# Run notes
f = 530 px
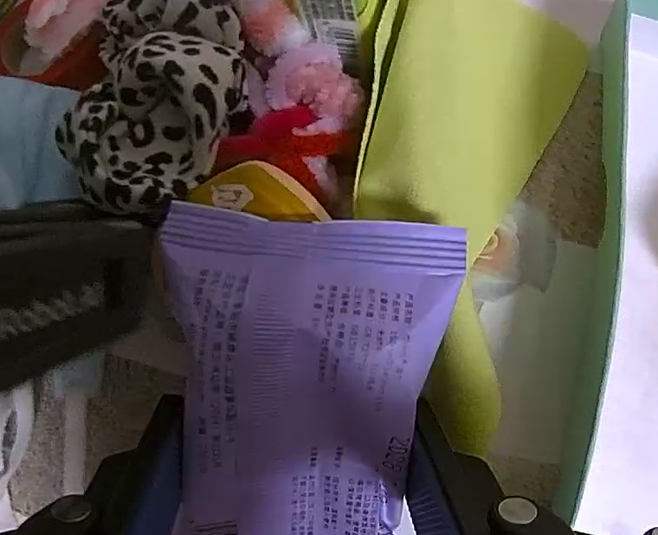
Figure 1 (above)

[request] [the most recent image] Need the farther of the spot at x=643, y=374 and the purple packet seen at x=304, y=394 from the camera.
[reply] spot at x=643, y=374
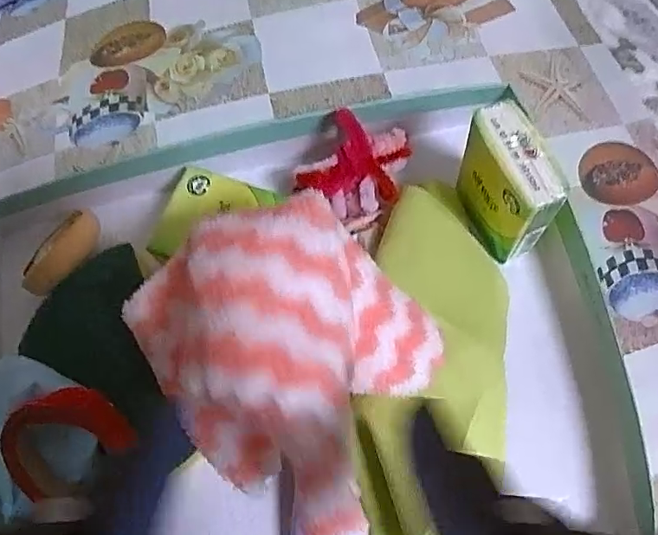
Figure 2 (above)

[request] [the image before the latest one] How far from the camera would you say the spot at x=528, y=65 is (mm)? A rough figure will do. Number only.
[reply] 156
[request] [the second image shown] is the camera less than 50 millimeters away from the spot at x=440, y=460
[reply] No.
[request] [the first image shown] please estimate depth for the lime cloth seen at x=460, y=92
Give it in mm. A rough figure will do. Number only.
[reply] 148
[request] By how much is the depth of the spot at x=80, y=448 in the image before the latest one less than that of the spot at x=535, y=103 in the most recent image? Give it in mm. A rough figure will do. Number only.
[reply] 139
